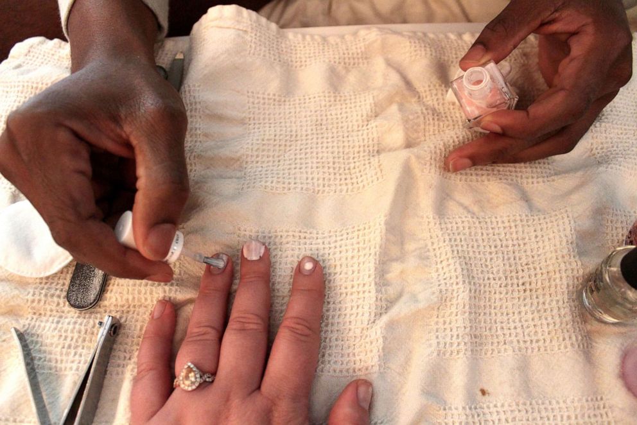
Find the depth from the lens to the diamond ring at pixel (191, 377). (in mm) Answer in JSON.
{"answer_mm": 264}

